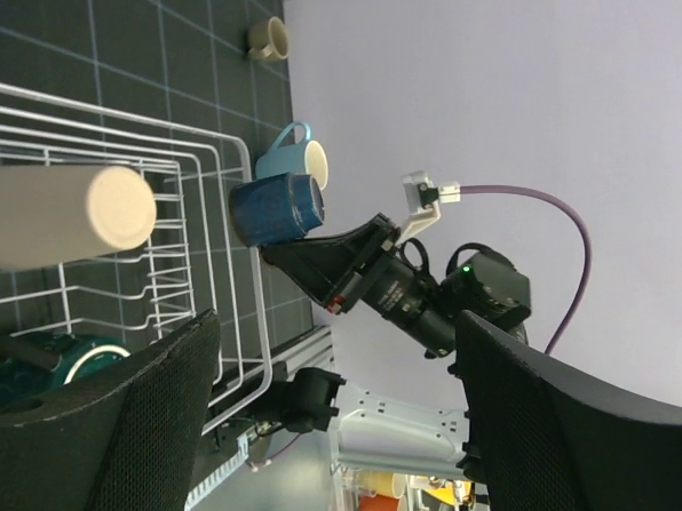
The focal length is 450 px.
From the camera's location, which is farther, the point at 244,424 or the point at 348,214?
the point at 348,214

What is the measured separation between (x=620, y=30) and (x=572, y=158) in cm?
21.6

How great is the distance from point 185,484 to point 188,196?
547 mm

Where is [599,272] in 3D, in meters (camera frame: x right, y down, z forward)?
(0.450, 0.030, 0.771)

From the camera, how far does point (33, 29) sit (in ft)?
1.402

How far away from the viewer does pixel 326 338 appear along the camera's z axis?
0.974 m

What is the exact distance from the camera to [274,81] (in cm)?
83.8

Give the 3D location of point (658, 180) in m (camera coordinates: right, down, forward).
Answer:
(0.523, -0.124, 0.725)

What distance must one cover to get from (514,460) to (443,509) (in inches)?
67.19

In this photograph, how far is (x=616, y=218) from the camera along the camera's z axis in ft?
2.472

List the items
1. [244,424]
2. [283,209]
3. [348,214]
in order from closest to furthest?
[283,209]
[244,424]
[348,214]

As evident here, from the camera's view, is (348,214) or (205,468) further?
(348,214)

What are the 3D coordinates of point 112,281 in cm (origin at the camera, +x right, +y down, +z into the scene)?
(-25.0, 2.9, 49.1)

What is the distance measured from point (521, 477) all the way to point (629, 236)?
2.648ft

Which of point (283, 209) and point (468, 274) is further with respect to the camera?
point (283, 209)

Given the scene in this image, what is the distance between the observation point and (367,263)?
415 millimetres

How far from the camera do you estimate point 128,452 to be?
3.08 inches

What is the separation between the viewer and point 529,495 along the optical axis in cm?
8.2

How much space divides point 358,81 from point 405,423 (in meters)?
0.653

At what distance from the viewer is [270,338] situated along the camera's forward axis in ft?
2.554

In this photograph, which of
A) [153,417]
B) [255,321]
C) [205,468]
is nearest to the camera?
[153,417]

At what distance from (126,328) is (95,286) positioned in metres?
0.061

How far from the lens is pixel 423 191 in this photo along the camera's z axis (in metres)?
0.398
